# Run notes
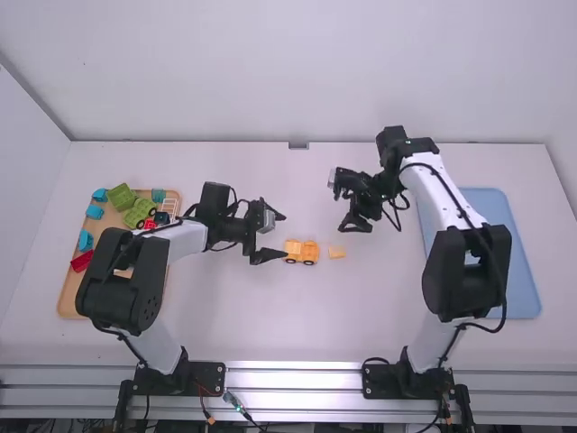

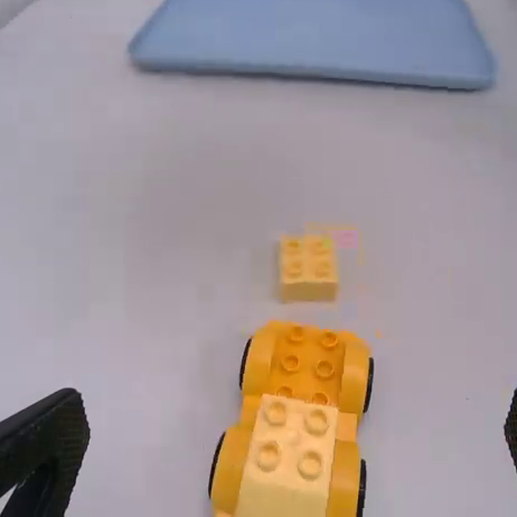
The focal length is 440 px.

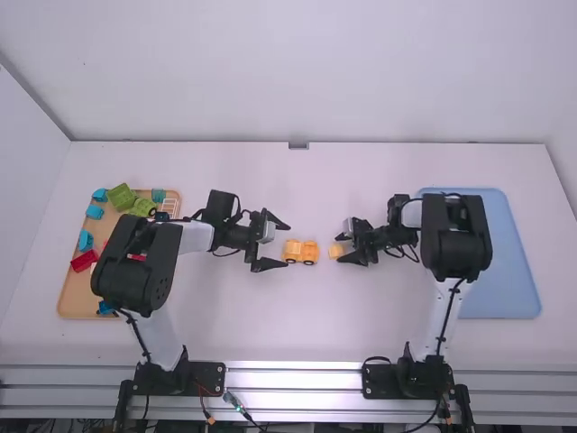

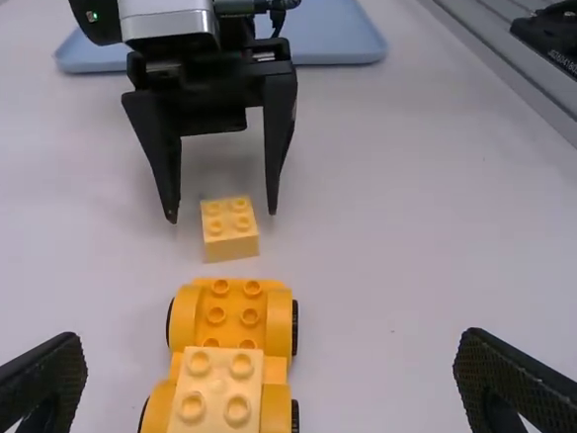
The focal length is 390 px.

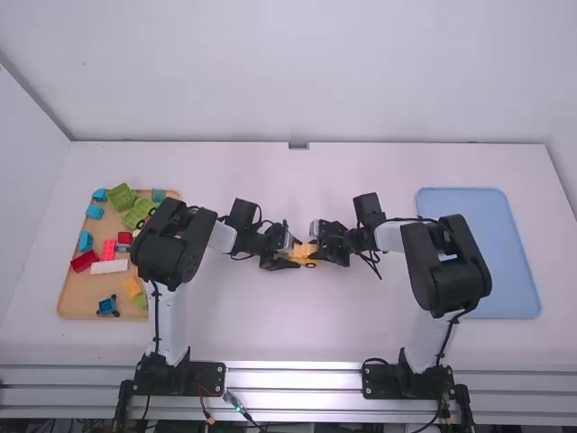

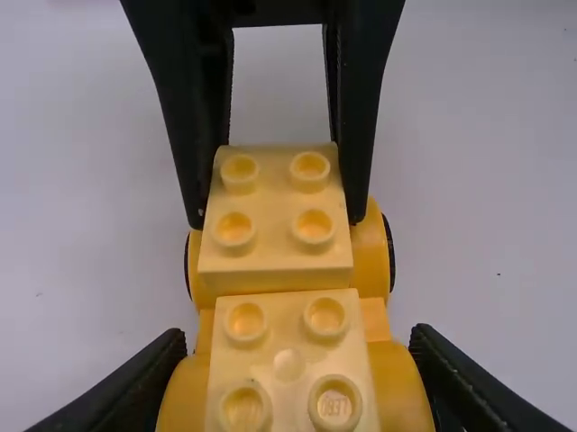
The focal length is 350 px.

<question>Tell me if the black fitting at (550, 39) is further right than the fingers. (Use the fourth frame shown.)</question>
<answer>Yep.</answer>
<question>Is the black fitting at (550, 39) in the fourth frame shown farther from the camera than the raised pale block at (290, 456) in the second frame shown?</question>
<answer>Yep.</answer>
